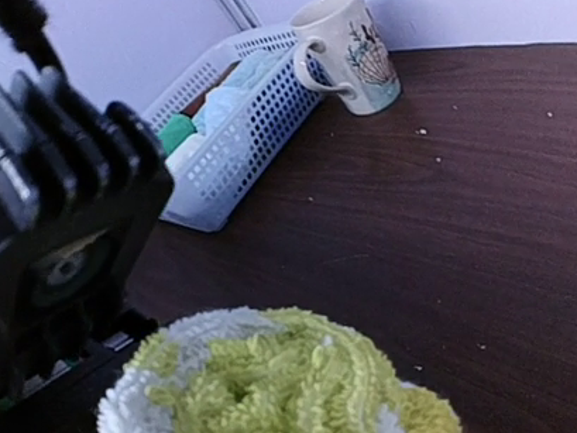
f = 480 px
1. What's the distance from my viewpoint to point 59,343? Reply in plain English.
Seen from the camera, point 59,343 lies at a depth of 4.0 inches.
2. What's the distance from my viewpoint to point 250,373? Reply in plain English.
Seen from the camera, point 250,373 lies at a depth of 3.0 inches.
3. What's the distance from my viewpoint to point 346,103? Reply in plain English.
Seen from the camera, point 346,103 lies at a depth of 23.1 inches.
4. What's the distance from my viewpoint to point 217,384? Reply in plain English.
Seen from the camera, point 217,384 lies at a depth of 2.8 inches.
